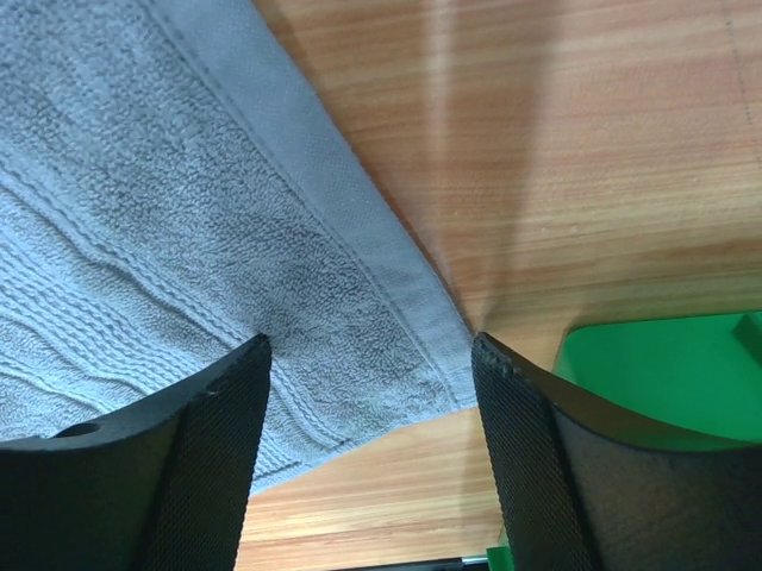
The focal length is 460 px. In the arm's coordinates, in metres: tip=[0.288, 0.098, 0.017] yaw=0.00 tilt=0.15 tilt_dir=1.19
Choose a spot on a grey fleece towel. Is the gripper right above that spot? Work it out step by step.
Grey fleece towel: at (192, 211)
Spot straight below the gripper: (371, 336)
Offset right in the image ≈ -0.045 m
Offset up in the image ≈ 0.051 m
Image right, in the arm's axes = (cos(yaw), sin(yaw)) = (cos(0.00), sin(0.00)) = (1.000, 0.000)
Image up, in the arm's axes = (-sin(yaw), cos(yaw)) = (0.000, 1.000)
Move = offset right * image right + offset up * image up = -0.045 * (1.000, 0.000) + 0.051 * (0.000, 1.000) = (-0.045, 0.051) m
Target = tip + move = (0.288, 0.098) + (-0.045, 0.051) = (0.243, 0.149) m
Length of the move = sqrt((-0.045)^2 + 0.051^2) = 0.068 m
Lined up (within 0.02 m)? 0.068 >= 0.02, so no
